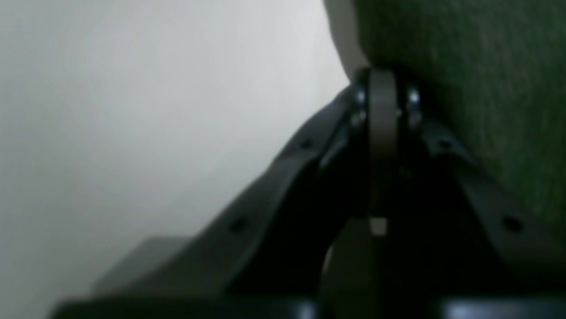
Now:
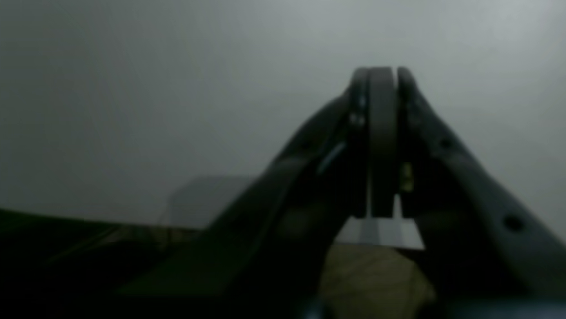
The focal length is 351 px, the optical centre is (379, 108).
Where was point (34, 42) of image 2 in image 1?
out of view
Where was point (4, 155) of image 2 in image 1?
out of view
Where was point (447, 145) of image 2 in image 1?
on the gripper
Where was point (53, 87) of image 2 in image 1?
out of view
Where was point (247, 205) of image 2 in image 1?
on the gripper
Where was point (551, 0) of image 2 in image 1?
out of view
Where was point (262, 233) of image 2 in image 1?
on the gripper
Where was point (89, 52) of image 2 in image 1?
out of view
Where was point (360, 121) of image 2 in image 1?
on the gripper
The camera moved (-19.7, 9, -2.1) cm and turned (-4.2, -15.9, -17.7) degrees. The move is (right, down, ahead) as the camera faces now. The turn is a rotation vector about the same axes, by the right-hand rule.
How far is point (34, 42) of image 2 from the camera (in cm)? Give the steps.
In image 1: out of view, so can't triangulate
Depth by eye ≈ 15.4 cm
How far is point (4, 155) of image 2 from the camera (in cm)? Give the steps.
In image 1: out of view, so can't triangulate
Depth by eye ≈ 15.7 cm
